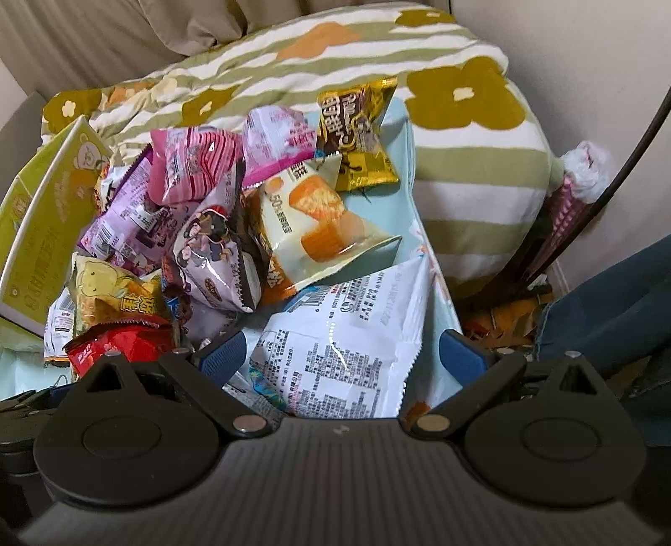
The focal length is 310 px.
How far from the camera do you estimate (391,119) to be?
30.2 cm

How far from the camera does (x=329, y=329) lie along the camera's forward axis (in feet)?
0.46

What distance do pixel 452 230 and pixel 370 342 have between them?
46.2 centimetres

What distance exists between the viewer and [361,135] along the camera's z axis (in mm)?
252

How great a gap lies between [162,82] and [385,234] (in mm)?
1185

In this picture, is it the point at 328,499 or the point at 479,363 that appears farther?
the point at 479,363

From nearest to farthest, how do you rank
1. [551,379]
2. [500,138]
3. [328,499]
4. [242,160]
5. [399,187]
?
[328,499]
[551,379]
[242,160]
[399,187]
[500,138]

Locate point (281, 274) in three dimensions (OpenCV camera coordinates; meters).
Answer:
(-0.039, 0.009, 0.208)

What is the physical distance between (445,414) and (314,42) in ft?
3.36

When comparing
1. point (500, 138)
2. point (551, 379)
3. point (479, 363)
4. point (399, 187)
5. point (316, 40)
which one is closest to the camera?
point (551, 379)

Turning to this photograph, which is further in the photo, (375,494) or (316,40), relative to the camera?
(316,40)

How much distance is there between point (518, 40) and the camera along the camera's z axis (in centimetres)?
65.3

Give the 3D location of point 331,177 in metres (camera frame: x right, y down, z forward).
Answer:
(-0.007, -0.068, 0.252)

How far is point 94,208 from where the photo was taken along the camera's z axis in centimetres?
33.0

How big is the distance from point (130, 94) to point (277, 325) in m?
1.35

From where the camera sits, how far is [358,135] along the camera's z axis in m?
0.25

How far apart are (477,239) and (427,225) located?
0.333ft

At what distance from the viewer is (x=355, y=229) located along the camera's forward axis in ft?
0.69

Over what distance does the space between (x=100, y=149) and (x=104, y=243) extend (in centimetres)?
23.6

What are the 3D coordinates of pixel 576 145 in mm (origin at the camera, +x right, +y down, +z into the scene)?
(607, -295, 591)

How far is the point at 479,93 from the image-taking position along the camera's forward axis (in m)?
0.54

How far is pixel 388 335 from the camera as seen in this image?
137 mm

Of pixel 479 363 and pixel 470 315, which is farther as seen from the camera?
pixel 470 315
